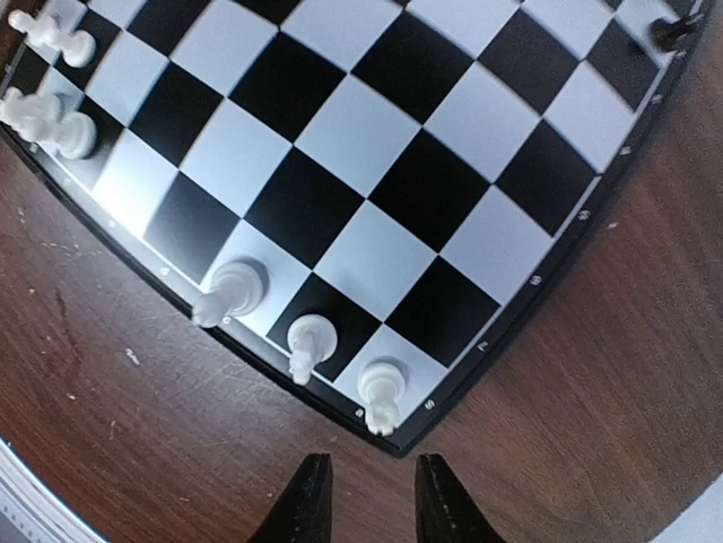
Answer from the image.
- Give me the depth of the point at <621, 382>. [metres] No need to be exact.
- 0.16 m
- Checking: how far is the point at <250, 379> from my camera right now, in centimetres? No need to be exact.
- 16 cm
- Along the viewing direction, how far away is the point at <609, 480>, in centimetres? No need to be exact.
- 17 cm
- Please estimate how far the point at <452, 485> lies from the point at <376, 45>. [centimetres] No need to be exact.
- 13 cm
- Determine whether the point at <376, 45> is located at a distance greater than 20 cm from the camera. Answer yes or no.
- no
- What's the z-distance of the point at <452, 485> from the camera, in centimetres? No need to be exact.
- 7 cm
